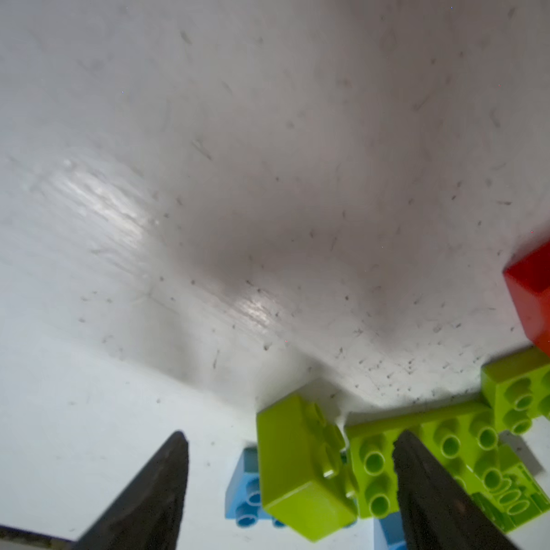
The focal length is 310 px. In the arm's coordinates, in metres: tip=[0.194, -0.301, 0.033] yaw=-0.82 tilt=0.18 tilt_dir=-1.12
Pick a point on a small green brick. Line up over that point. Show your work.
Small green brick: at (303, 471)
Spot straight below the gripper: (274, 379)
Error right in the picture ≈ 0.005 m
Error up in the picture ≈ -0.008 m
Picture right, in the arm's axes = (cos(yaw), sin(yaw)) = (cos(-0.82), sin(-0.82)) = (0.682, -0.731)
Picture up, in the arm's axes = (-sin(yaw), cos(yaw)) = (0.731, 0.682)
Move = error right × picture right + error up × picture up = 0.005 × (0.682, -0.731) + (-0.008) × (0.731, 0.682) = (-0.002, -0.009) m
Goal = tip + move = (0.194, -0.301) + (-0.002, -0.009) = (0.192, -0.310) m
Length of the move = √((-0.002)² + (-0.009)²) = 0.009 m
Lined up to begin with (within 0.02 m)? 0.009 < 0.02, so yes
